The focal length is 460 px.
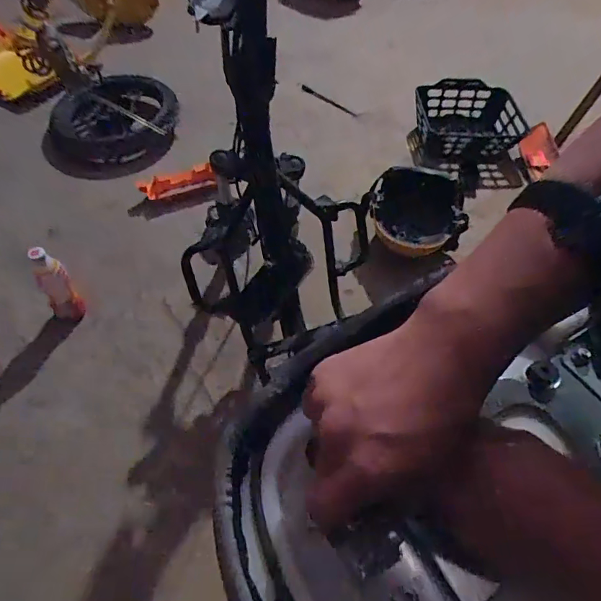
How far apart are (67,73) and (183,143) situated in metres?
0.447

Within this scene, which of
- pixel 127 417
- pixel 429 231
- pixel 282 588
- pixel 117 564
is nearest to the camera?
pixel 282 588

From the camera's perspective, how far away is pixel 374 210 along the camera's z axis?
3.732 ft

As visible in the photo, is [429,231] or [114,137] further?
[114,137]

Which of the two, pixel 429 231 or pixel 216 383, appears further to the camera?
pixel 429 231

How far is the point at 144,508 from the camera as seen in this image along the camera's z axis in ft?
2.706

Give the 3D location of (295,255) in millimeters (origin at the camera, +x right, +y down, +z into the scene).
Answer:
(-9, -86, 887)

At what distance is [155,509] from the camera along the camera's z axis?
2.706ft

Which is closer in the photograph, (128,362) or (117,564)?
(117,564)

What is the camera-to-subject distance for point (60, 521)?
2.577ft

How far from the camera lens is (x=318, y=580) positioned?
28.3 centimetres

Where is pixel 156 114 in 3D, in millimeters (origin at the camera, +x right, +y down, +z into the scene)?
(-447, -580, 1439)

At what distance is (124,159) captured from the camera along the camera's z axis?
144.3cm

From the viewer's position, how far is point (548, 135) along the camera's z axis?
137.6cm

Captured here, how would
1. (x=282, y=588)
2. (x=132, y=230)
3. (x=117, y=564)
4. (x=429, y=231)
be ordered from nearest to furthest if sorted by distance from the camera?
1. (x=282, y=588)
2. (x=117, y=564)
3. (x=429, y=231)
4. (x=132, y=230)

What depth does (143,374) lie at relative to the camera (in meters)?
0.971

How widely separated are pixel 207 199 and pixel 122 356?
506 mm

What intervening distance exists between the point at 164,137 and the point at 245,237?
870 millimetres

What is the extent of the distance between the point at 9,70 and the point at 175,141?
505mm

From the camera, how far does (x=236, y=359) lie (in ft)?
3.299

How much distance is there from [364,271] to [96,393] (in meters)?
0.644

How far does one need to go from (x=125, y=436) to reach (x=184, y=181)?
0.683m

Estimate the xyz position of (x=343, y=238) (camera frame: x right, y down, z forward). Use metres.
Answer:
(0.108, -0.157, 1.165)
